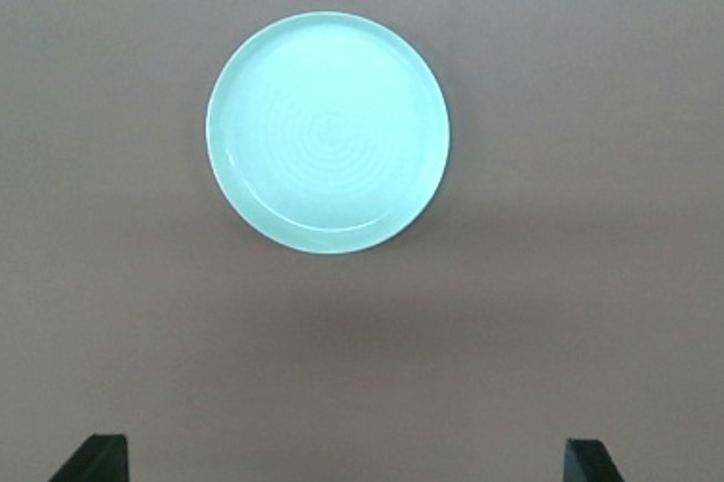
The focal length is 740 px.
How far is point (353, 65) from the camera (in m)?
0.57
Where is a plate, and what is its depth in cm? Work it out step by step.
Location: (326, 111)
Edges: (206, 132), (448, 132)
Apparent size = 448 - 206 = 242 px
Real size ≈ 18.6 cm
Distance = focal length * real size / apparent size = 740 * 18.6 / 242 = 56.9 cm
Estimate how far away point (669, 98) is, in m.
0.56
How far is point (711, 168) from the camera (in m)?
0.57
